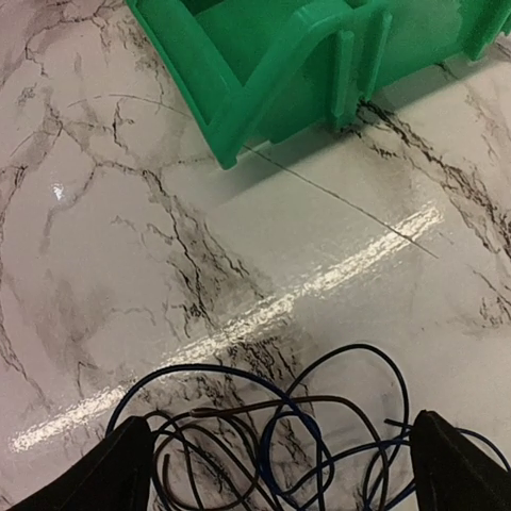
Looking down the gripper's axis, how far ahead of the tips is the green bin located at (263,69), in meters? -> 0.053
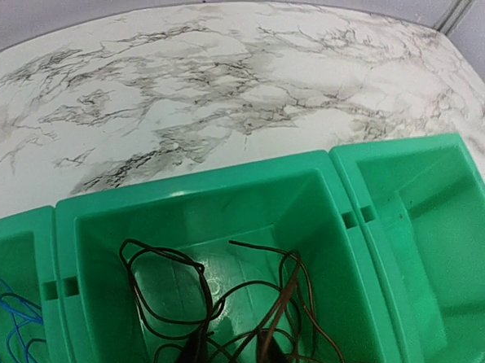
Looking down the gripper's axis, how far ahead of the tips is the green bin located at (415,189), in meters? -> 0.111
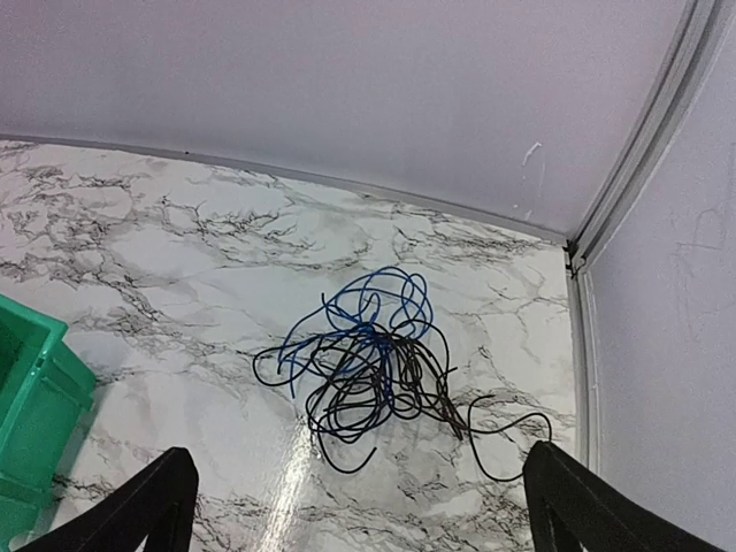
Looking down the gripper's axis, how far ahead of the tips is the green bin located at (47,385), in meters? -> 0.093
